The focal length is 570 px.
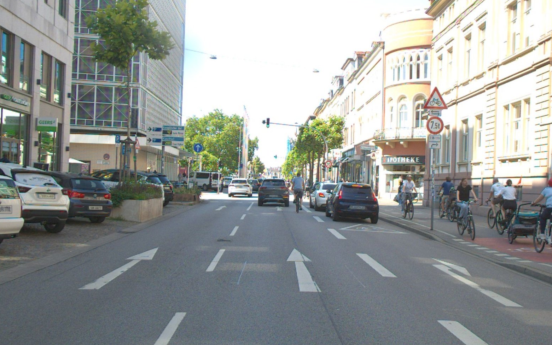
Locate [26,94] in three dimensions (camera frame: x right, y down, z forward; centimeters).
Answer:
(-1343, -401, 3113)

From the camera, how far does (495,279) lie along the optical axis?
9.86 metres

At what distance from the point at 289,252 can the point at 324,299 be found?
4.69m

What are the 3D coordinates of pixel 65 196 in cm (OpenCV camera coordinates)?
(-530, 58, 1450)

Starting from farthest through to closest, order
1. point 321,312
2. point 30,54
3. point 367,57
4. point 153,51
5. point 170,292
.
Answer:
point 367,57
point 30,54
point 153,51
point 170,292
point 321,312

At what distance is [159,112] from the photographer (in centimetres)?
6518

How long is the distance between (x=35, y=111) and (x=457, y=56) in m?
23.8

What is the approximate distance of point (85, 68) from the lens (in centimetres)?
5915

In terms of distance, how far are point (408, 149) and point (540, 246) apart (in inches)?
1371

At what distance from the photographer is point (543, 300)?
8120mm

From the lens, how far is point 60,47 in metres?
35.8

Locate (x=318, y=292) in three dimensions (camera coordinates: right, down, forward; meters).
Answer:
(0.58, 1.57, 7.84)

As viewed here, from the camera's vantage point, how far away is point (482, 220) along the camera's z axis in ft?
78.6

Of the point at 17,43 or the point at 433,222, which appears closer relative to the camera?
the point at 433,222

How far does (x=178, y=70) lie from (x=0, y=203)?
223 feet

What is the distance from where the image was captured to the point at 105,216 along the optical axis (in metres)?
17.3

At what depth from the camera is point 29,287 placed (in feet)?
26.2

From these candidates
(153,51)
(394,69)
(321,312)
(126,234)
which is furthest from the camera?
(394,69)

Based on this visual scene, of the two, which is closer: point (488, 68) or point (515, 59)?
point (515, 59)

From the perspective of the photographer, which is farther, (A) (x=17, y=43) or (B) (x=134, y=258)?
(A) (x=17, y=43)

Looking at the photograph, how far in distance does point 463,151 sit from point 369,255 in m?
20.5

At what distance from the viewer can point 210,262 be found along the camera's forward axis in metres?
10.6

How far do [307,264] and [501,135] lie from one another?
59.7 feet
